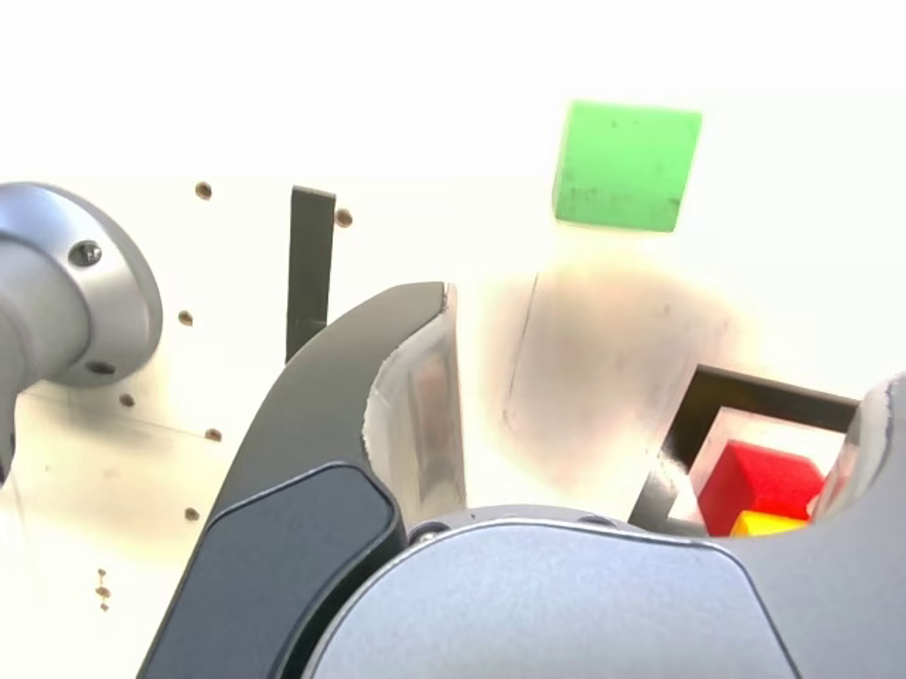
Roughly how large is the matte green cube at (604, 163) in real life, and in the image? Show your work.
Actual span ≈ 4.5 cm
Edge pixels: (560, 159), (688, 173)
Span in pixels = √((688 - 560)² + (173 - 159)²) = 129 px
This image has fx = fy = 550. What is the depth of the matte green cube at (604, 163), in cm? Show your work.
Distance from the camera = focal length · actual span / span in pixels = 550 · 4.5 / 129 = 19.2 cm
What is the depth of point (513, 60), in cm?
19.1
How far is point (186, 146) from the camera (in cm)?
22.7
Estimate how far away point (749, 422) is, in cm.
23.5
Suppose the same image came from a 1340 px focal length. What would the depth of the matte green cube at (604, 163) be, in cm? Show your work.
Distance from the camera = focal length · actual span / span in pixels = 1340 · 4.5 / 129 = 46.7 cm
